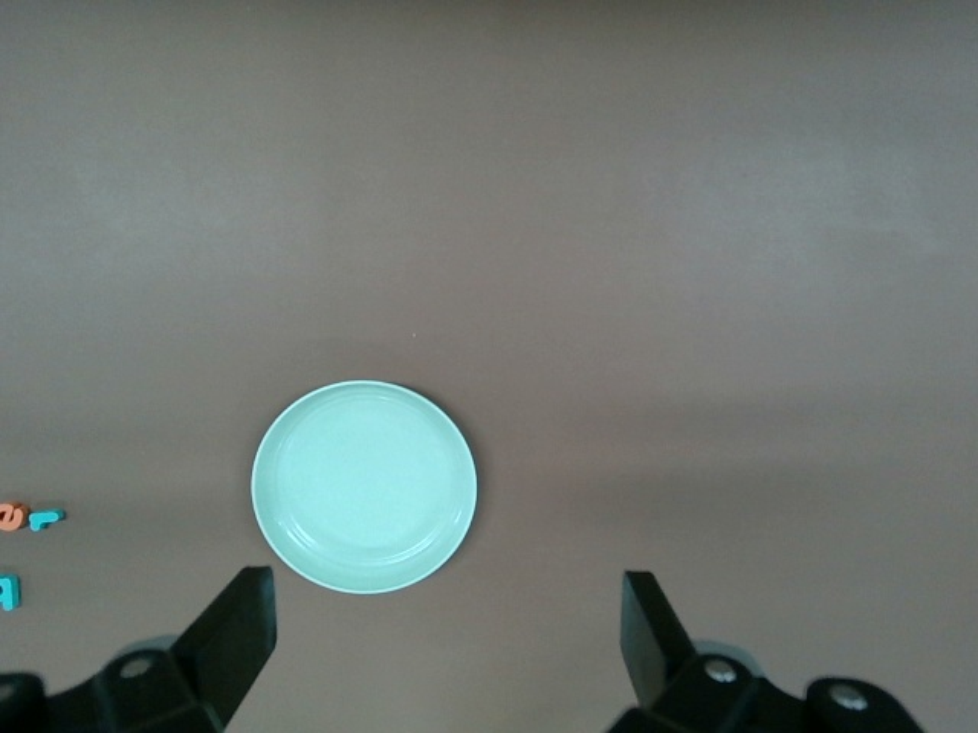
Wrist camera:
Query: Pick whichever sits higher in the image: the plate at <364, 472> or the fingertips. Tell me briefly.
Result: In the image, the plate at <364, 472> appears higher than the fingertips.
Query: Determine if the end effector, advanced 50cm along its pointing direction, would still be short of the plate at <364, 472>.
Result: No.
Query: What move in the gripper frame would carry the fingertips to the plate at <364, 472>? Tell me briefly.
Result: You'd move 10.4cm left, 8.0cm down and 37.8cm forward.
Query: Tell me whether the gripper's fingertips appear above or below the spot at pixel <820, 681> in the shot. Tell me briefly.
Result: In the shot, the gripper's fingertips are above the spot at pixel <820, 681>.
